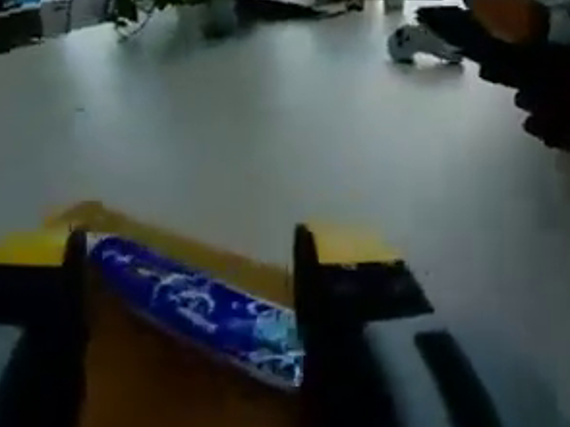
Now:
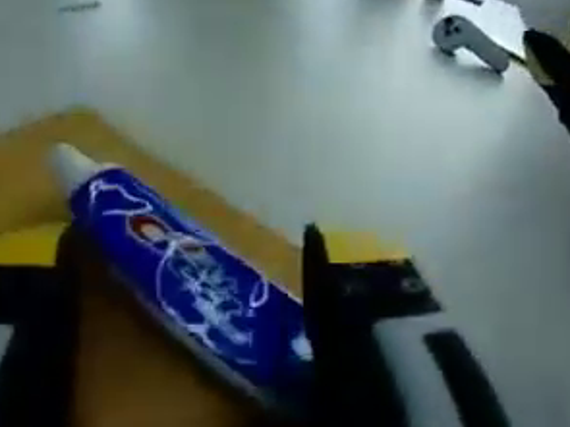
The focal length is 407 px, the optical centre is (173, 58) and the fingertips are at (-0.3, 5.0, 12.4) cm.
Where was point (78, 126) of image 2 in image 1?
[88, 217]
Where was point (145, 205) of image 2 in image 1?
[159, 267]
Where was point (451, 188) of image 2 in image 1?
[424, 191]
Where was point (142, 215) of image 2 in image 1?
[156, 274]
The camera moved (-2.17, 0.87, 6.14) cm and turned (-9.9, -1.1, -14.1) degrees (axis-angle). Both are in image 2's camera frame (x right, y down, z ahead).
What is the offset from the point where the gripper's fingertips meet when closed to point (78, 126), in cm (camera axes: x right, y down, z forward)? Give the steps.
Same point in image 1: (88, 217)
Lens distortion: too large to triangulate
Estimated depth ~ 21.8 cm
Right of the camera ~ -5.2 cm
Down from the camera ~ 3.8 cm
Offset = (right, down, depth) - fingertips = (-5.2, 3.8, 21.8) - (-0.3, 5.0, 12.4) = (-4.9, -1.2, 9.4) cm
Would closing now pinch that exact spot? no
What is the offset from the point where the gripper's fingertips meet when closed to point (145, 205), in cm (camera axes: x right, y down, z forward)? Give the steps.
Same point in image 1: (159, 267)
Lens distortion: too large to triangulate
Estimated depth ~ 13.5 cm
Right of the camera ~ -1.0 cm
Down from the camera ~ 5.1 cm
Offset = (right, down, depth) - fingertips = (-1.0, 5.1, 13.5) - (-0.3, 5.0, 12.4) = (-0.7, 0.1, 1.1) cm
Would closing now pinch that exact spot? maybe
